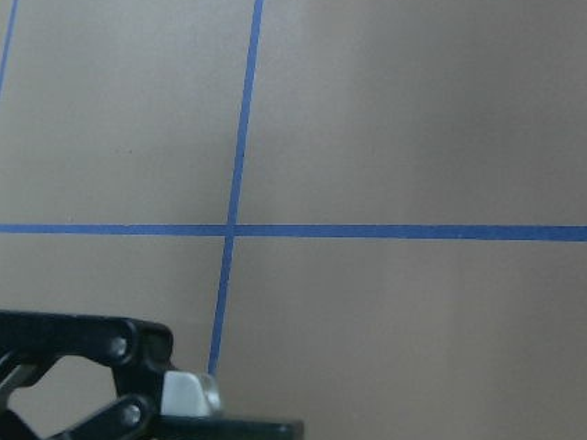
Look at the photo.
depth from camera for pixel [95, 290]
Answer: 25.8 in
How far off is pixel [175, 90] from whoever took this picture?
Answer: 25.3 in
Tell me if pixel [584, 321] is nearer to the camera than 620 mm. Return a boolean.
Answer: true
